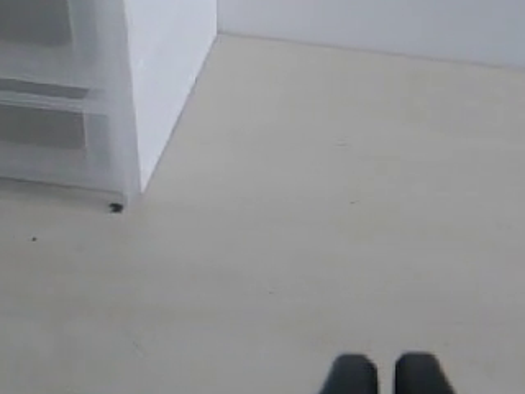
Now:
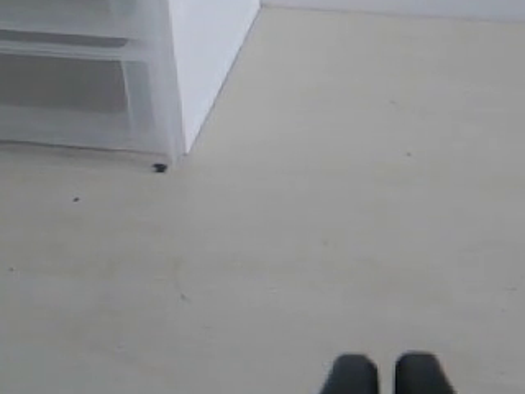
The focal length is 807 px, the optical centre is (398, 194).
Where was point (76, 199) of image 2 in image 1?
[34, 238]
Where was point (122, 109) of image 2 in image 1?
[81, 152]
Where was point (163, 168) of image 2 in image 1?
[119, 208]
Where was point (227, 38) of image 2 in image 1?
[184, 73]
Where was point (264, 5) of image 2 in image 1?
[221, 32]
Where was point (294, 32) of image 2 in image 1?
[249, 62]
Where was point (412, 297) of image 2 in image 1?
[349, 349]
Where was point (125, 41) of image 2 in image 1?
[86, 92]
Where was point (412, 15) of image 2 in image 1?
[364, 49]
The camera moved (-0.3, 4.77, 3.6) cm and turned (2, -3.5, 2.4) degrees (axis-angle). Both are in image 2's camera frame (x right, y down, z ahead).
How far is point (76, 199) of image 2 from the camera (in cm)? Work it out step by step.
Same point in image 1: (34, 238)
Lens distortion: small
Without the rotation = (34, 238) rotated by (-2, 3.5, -2.4) degrees = (94, 279)
Shift in y = 279 − 199 = 80 px
Pixels from centre = 279 − 194 = 85 px
Depth = (focal length × move down − pixels from centre × move ahead) ÷ shift = (807 × 4.77 − 85 × 3.6) ÷ 80 = (3849.39 − 306) ÷ 80 = 3543.39 ÷ 80 = 44.3 cm
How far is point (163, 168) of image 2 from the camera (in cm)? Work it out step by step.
Same point in image 1: (119, 208)
Lens distortion: small
Without the rotation = (119, 208) rotated by (-2, 3.5, -2.4) degrees = (174, 246)
Shift in y = 246 − 168 = 78 px
Pixels from centre = 246 − 194 = 52 px
Depth = (focal length × move down − pixels from centre × move ahead) ÷ shift = (807 × 4.77 − 52 × 3.6) ÷ 78 = (3849.39 − 187.2) ÷ 78 = 3662.19 ÷ 78 = 47.0 cm
